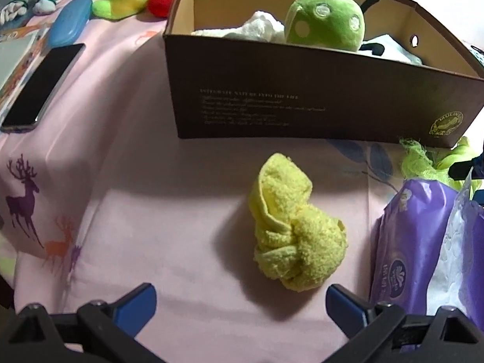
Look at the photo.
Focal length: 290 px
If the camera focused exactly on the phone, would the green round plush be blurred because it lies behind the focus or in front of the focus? in front of the focus
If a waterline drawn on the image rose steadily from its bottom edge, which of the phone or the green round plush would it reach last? the green round plush
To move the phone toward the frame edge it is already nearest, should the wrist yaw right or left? right
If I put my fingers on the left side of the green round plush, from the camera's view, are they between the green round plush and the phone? yes
